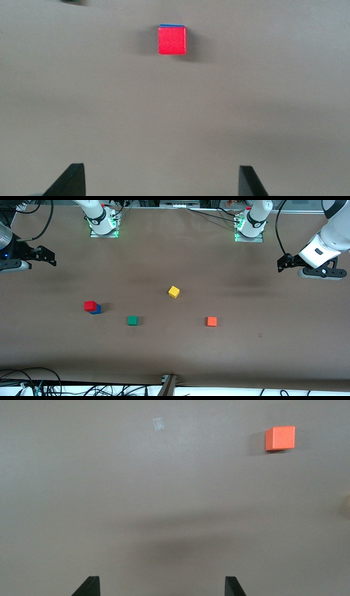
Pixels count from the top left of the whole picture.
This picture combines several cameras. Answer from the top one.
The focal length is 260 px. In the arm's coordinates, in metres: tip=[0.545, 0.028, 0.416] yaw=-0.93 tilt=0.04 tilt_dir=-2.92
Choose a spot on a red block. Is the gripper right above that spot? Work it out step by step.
Red block: at (171, 40)
Where the gripper would land: (178, 73)
Offset right in the image ≈ -0.010 m
Offset up in the image ≈ 0.076 m
Image right, in the arm's axes = (cos(yaw), sin(yaw)) = (cos(-0.93), sin(-0.93)) = (0.598, -0.802)
Image up, in the arm's axes = (-sin(yaw), cos(yaw)) = (0.802, 0.598)
Move = offset right × image right + offset up × image up = -0.010 × (0.598, -0.802) + 0.076 × (0.802, 0.598) = (0.055, 0.053) m
Target = tip + move = (0.545, 0.028) + (0.055, 0.053) = (0.600, 0.081) m
Distance to move = √(0.055² + 0.053²) = 0.076 m
Lined up (within 0.02 m)? 0.076 ≥ 0.02, so no
